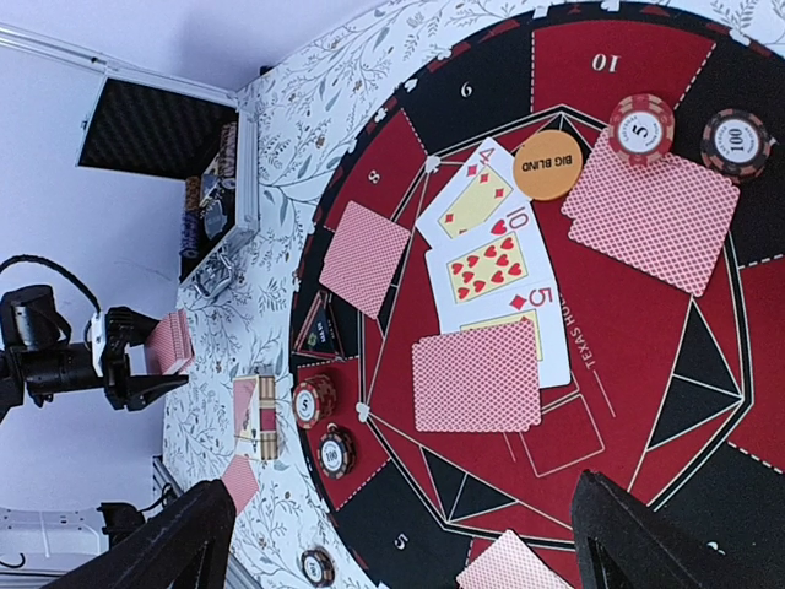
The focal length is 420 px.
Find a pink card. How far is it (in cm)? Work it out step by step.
Pixel: (475, 374)
Edge pixels: (472, 331), (478, 431)
Span in pixels = √((478 - 472)² + (431 - 331)²) = 100 px
True span ≈ 6.6 cm
Depth = focal length × true span / span in pixels = 420 × 6.6 / 100 = 27.7 cm
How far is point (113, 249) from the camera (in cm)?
64.9
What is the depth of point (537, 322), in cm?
24.0
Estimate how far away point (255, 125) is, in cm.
55.7
